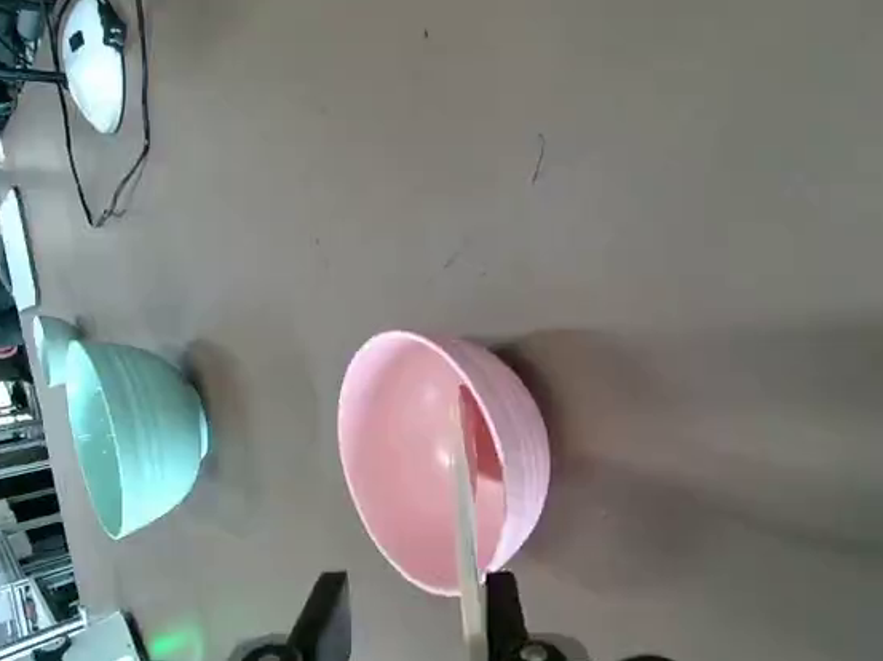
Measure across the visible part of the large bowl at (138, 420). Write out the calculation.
Actual size ~ 16.7 cm
Edges: (118, 345), (160, 514)
Apparent size = sqrt((160 - 118)**2 + (514 - 345)**2) = 174 px
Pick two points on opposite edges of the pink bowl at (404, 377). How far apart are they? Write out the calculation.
Actual size ~ 11.4 cm
Edges: (443, 339), (443, 594)
Apparent size = 594 - 339 = 255 px
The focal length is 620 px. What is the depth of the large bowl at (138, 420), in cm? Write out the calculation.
Depth = focal length * actual size / apparent size = 620 * 16.7 / 174 = 59.5 cm
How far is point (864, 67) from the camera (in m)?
0.18
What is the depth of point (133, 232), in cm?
71.8
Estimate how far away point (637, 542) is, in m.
0.26
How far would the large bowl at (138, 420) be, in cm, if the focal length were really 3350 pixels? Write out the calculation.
Depth = focal length * actual size / apparent size = 3350 * 16.7 / 174 = 321.5 cm
